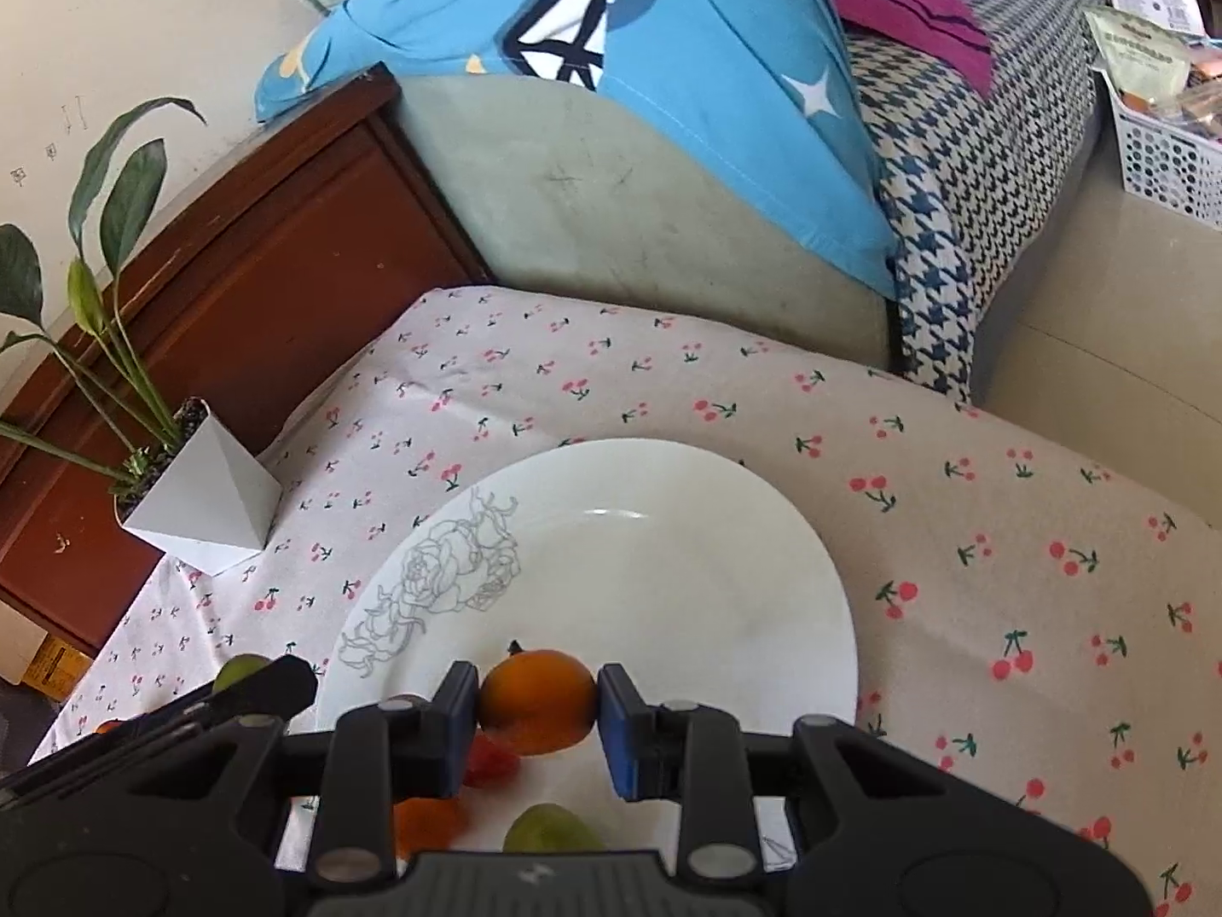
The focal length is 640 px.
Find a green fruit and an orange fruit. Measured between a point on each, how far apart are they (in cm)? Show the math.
Green fruit: at (544, 827), depth ≈ 16.8 cm
Orange fruit: at (540, 699), depth ≈ 12.9 cm
Gap across the image ≈ 5.0 cm
Depth gap = 16.8 - 12.9 = 3.9 cm
Distance = sqrt(gap across the image^2 + depth gap^2) = sqrt(5.0^2 + 3.9^2) = 6.3 cm
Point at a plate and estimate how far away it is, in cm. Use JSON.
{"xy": [653, 557], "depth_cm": 22.8}
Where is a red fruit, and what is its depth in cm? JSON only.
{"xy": [492, 765], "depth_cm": 19.9}
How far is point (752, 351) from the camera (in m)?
0.27
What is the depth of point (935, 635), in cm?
16.8
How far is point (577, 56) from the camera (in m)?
0.24
